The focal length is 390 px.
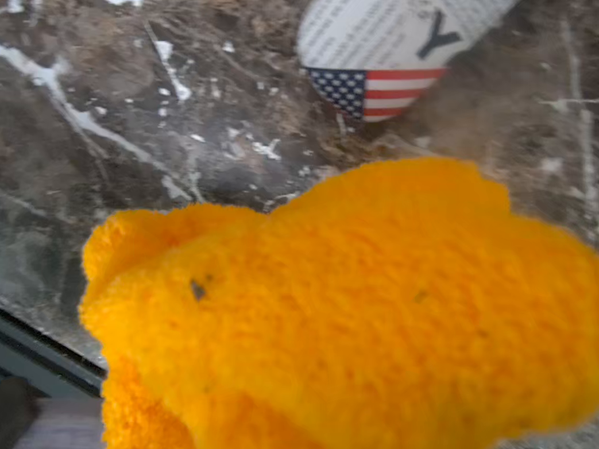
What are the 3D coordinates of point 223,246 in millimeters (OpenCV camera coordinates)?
(-15, 4, 76)

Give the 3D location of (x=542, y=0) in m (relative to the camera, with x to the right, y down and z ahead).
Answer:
(0.109, -0.094, 0.174)

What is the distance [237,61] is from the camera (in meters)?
0.200

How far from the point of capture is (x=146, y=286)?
0.254 feet

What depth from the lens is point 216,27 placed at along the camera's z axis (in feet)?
0.646

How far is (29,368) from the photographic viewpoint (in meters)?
0.286

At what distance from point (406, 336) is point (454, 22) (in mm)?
135

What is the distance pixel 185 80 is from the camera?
207 millimetres

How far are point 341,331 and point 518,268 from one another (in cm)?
3.3

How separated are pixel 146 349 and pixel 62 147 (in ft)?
0.672

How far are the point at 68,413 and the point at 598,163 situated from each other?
0.244 meters

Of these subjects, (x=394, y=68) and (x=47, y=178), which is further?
(x=47, y=178)

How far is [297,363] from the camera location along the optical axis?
0.216ft

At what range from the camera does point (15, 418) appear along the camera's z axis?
0.120 m

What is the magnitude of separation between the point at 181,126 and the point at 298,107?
2.68 inches

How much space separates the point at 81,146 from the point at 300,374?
221 millimetres

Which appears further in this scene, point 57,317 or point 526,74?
point 57,317

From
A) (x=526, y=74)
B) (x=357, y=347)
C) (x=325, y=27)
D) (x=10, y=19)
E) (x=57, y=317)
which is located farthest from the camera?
(x=57, y=317)

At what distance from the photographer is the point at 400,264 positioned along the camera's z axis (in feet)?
0.227

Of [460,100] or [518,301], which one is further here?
[460,100]

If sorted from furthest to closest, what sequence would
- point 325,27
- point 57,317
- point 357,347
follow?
point 57,317 → point 325,27 → point 357,347

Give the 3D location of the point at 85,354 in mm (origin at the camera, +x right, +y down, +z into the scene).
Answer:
(-153, 86, 274)

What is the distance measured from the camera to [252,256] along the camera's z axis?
0.073 metres
